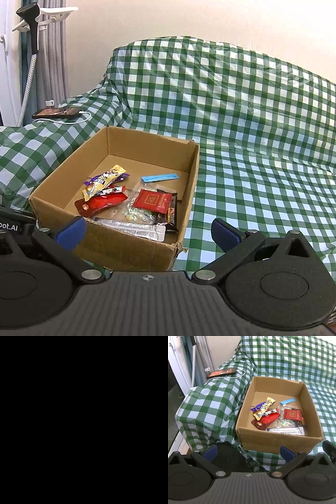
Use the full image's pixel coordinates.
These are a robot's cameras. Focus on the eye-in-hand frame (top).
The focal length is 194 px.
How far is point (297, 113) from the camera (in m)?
0.614
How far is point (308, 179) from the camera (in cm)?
58.5
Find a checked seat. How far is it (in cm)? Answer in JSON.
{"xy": [267, 185], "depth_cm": 55.9}
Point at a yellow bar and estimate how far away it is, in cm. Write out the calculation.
Location: (104, 181)
Endpoints: (84, 197), (121, 166)
Size in pixels = sqrt((121 - 84)^2 + (197 - 166)^2) = 48 px
Actual size ≈ 11.6 cm
Depth = focal length * actual size / size in pixels = 194 * 11.6 / 48 = 46.9 cm
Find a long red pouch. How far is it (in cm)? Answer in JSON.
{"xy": [101, 202], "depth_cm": 41.2}
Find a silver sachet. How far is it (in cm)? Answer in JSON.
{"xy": [135, 228], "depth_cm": 37.1}
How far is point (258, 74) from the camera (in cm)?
61.3
